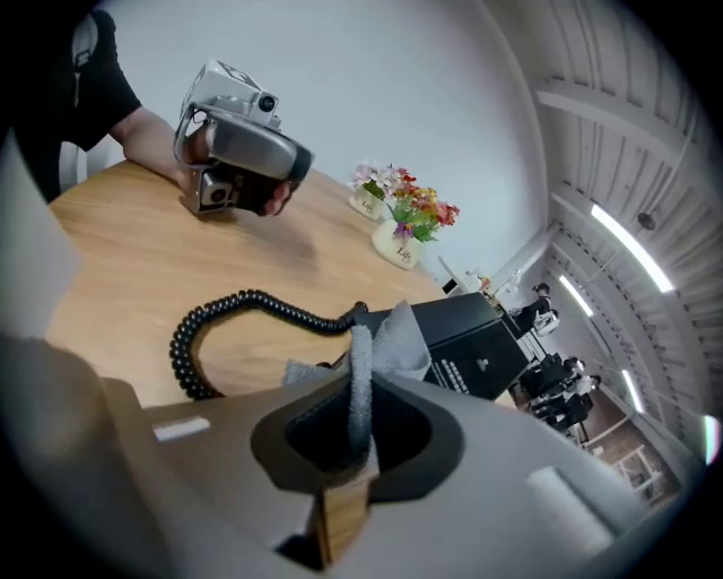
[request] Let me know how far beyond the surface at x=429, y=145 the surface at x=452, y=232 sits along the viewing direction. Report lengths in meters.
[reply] 0.81
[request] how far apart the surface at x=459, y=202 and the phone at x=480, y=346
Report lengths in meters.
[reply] 2.00
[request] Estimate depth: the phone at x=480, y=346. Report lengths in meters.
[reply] 0.15
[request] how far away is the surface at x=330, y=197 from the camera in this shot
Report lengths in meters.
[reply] 0.50
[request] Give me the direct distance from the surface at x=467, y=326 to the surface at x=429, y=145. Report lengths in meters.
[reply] 1.59
